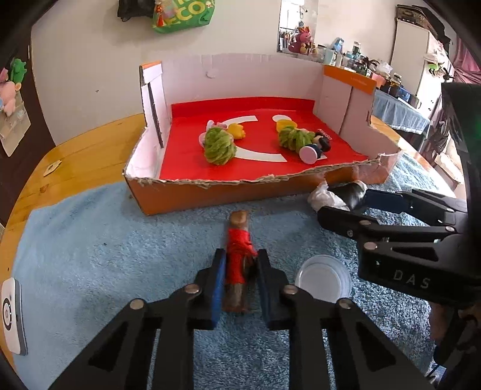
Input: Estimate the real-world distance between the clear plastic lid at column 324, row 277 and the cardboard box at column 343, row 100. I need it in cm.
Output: 26.4 cm
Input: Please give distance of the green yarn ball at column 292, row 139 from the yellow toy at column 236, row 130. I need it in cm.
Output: 6.8 cm
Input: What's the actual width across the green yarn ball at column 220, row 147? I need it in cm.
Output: 3.2 cm
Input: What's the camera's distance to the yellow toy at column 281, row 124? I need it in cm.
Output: 24.4 cm
